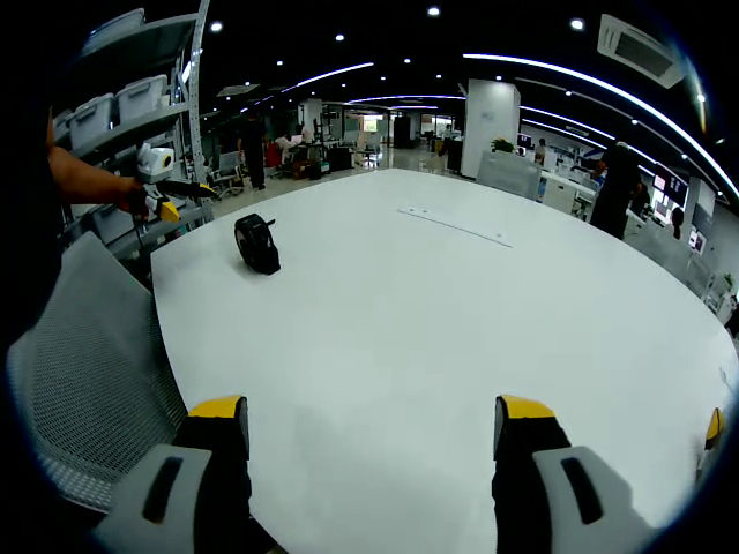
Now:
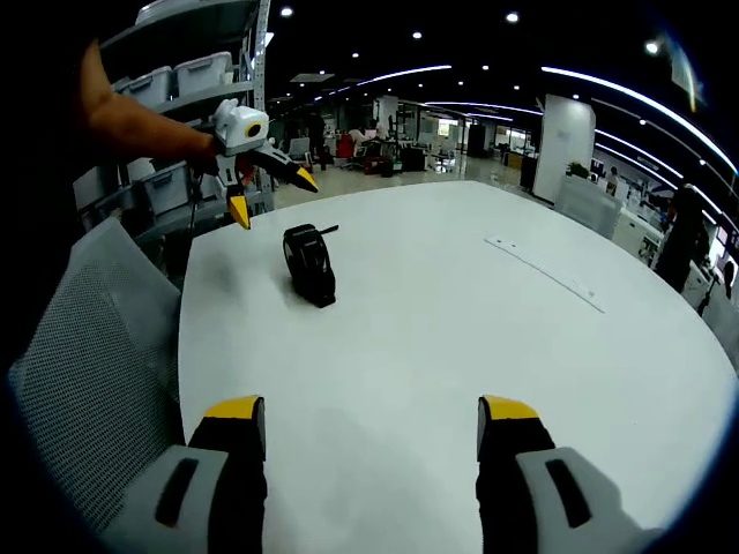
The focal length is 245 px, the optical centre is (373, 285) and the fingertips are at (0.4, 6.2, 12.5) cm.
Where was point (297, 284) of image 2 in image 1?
[249, 262]
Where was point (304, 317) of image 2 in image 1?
[261, 297]
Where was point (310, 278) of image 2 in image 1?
[258, 254]
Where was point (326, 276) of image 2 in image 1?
[270, 249]
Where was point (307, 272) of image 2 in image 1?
[256, 249]
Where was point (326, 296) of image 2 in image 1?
[271, 264]
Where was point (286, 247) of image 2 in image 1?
[238, 233]
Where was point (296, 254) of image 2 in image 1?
[246, 236]
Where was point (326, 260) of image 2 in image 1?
[269, 239]
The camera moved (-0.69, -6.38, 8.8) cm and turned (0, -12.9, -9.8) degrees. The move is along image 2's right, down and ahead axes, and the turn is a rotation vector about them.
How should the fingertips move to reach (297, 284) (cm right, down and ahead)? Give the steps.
Same point in image 1: (249, 262)
Lens distortion: too large to triangulate
Depth ~ 32.7 cm
Right of the camera ~ -10.5 cm
Down from the camera ~ -0.2 cm
From the fingertips = (right, down, depth) - fingertips = (-10.5, -0.2, 32.7) - (0.4, 6.2, 12.5) = (-10.9, -6.4, 20.2) cm
If I closed now, would that point be between the fingertips? no
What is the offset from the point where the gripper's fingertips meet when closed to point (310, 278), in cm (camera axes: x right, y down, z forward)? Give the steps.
Same point in image 1: (258, 254)
Lens distortion: too large to triangulate
Depth ~ 29.5 cm
Right of the camera ~ -7.8 cm
Down from the camera ~ -0.9 cm
From the fingertips = (right, down, depth) - fingertips = (-7.8, -0.9, 29.5) - (0.4, 6.2, 12.5) = (-8.2, -7.1, 17.0) cm
If I closed now, would that point be between the fingertips? no
